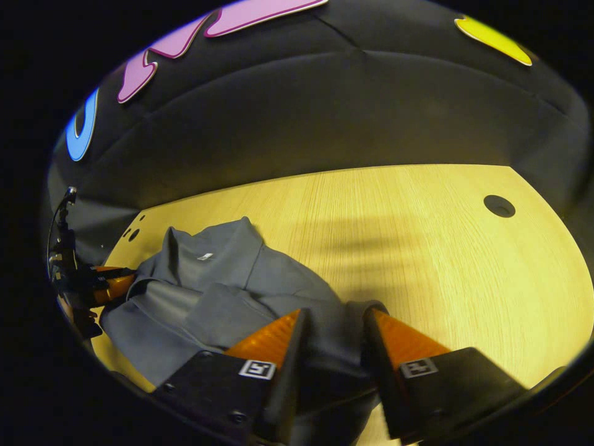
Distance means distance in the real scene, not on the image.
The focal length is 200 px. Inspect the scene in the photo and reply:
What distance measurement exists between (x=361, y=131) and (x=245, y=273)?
292 millimetres

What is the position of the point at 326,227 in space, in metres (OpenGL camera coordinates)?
(0.040, -0.006, -0.267)

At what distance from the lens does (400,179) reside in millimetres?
302

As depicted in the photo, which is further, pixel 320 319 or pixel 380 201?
pixel 380 201

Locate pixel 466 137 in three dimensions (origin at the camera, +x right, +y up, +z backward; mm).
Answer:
(291, 181, -225)

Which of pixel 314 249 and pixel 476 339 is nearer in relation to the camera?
pixel 476 339

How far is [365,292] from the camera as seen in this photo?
181 millimetres

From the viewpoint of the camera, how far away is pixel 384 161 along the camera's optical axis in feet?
1.085

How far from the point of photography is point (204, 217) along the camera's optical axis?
0.379 meters

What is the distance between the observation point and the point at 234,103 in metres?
0.249

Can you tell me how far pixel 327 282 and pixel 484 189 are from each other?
31.9cm

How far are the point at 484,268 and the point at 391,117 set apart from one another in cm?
27.4

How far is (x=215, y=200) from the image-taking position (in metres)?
0.414

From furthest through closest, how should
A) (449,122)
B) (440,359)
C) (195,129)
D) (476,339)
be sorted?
(195,129), (449,122), (476,339), (440,359)

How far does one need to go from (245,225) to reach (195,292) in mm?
125

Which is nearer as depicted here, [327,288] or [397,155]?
[327,288]

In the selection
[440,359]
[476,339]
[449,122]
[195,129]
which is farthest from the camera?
[195,129]

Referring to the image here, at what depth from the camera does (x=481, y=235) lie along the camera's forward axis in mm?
171

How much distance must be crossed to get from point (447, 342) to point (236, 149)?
1.433ft

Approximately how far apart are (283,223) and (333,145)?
172mm

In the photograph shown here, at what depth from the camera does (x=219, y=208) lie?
1.262 ft

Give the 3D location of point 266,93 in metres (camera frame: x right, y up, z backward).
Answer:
(-0.055, 0.215, -0.233)

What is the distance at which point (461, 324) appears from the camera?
11.2 cm
